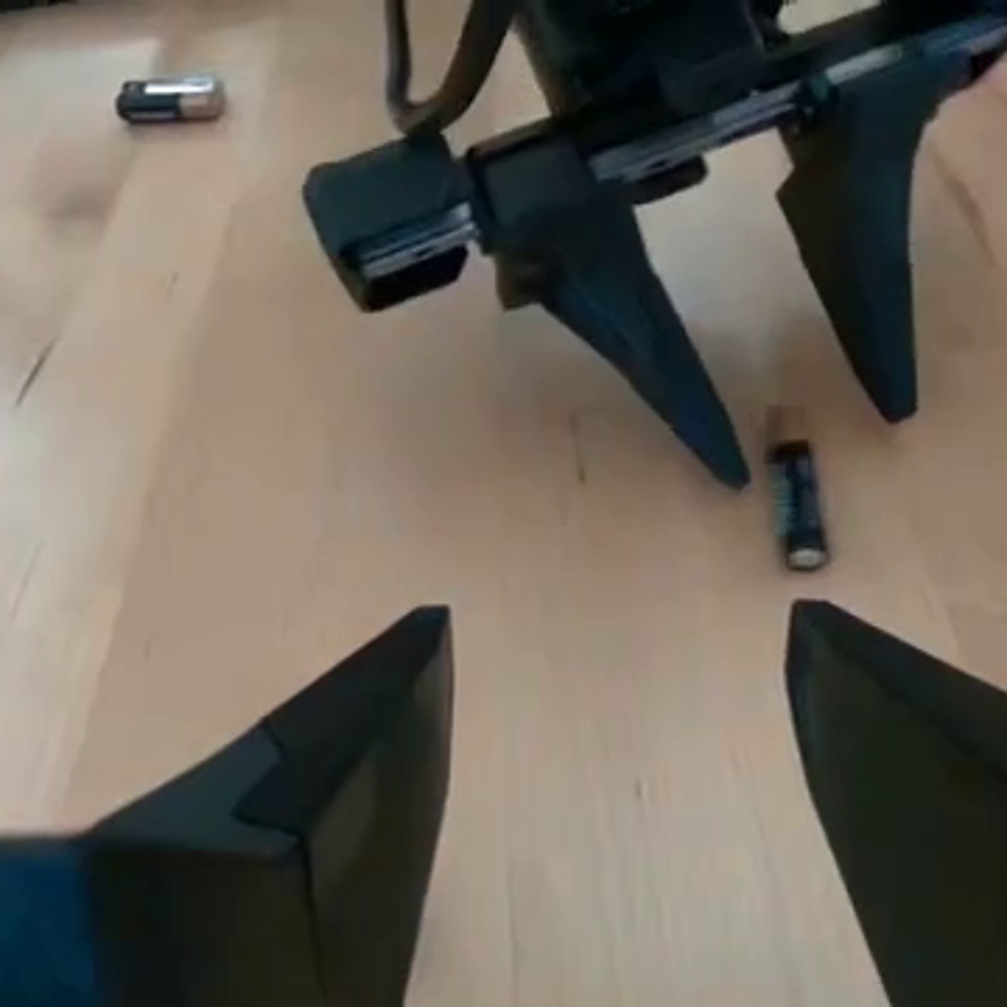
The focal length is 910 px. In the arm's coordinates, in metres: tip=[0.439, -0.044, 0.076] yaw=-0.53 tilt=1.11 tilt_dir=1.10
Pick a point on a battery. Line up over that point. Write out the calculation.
Battery: pixel (177, 99)
Going straight down, the gripper lands at: (647, 888)
Offset right in the image ≈ -0.162 m
Offset up in the image ≈ 0.302 m
Image right, in the arm's axes = (cos(yaw), sin(yaw)) = (cos(-0.53), sin(-0.53)) = (0.863, -0.506)
Image up, in the arm's axes = (-sin(yaw), cos(yaw)) = (0.506, 0.863)
Move = offset right * image right + offset up * image up = -0.162 * (0.863, -0.506) + 0.302 * (0.506, 0.863) = (0.013, 0.343) m
Goal = tip + move = (0.439, -0.044) + (0.013, 0.343) = (0.452, 0.299) m
Length of the move = sqrt(0.013^2 + 0.343^2) = 0.343 m
Already lined up (within 0.02 m)? 0.343 >= 0.02, so no
